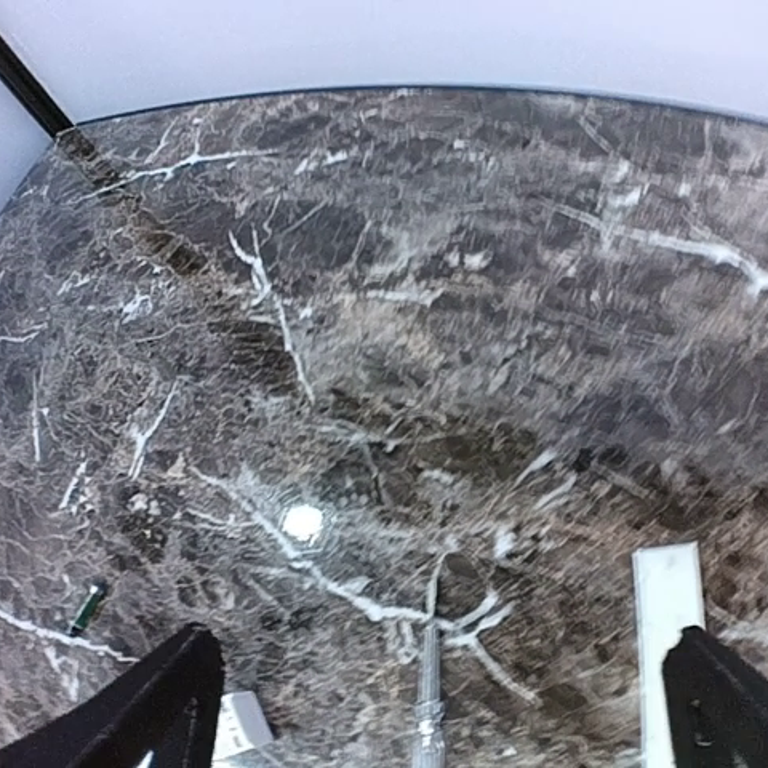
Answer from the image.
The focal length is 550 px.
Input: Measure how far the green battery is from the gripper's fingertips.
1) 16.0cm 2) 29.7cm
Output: 2
